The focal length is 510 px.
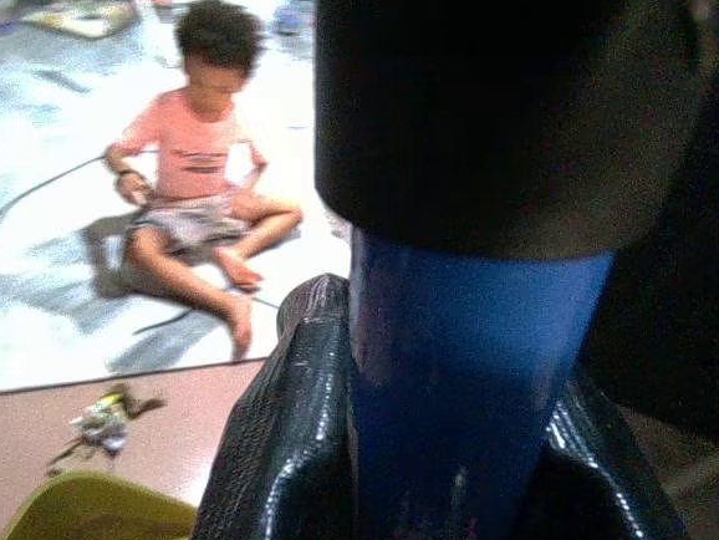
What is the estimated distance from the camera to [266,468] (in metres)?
0.054

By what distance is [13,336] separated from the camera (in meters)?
0.958

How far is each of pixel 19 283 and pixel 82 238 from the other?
0.584 feet

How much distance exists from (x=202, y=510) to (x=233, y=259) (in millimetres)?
1175

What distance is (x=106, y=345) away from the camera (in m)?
0.987

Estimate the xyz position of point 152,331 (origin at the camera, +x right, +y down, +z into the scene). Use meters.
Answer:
(-0.422, 0.125, 1.032)

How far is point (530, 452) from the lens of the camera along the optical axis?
0.182 ft

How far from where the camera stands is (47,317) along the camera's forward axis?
1.004m

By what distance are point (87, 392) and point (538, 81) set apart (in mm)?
1027

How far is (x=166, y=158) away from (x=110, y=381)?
0.502 metres

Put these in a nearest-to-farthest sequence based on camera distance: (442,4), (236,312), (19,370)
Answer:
1. (442,4)
2. (19,370)
3. (236,312)

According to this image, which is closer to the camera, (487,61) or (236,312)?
(487,61)

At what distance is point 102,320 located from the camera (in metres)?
1.026

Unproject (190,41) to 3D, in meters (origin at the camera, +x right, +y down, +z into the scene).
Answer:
(-0.317, -0.429, 0.953)

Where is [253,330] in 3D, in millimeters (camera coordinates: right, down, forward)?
(-228, 129, 1088)

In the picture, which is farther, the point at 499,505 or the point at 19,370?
the point at 19,370

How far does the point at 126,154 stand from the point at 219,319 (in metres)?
0.403

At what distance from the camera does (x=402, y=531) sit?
60mm

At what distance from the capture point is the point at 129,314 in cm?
105.3

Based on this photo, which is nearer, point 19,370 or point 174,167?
point 19,370

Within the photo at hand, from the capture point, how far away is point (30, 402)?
0.874 m

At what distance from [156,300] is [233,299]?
164 millimetres

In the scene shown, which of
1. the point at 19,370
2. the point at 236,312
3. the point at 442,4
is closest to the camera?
the point at 442,4
